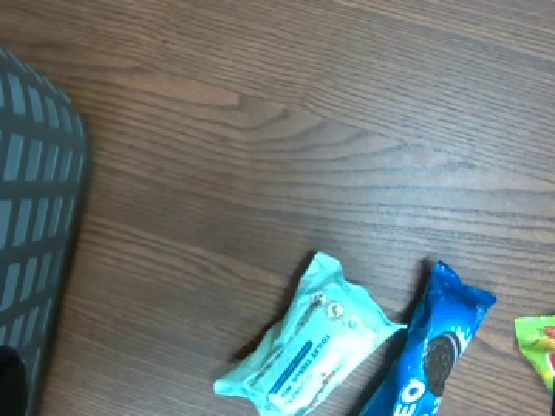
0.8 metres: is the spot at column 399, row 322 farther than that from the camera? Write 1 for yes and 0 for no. 0
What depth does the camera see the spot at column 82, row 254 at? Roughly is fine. 0.40 metres
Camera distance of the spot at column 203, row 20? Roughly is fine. 0.39 metres
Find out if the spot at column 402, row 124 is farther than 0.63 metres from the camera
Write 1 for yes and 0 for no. 0
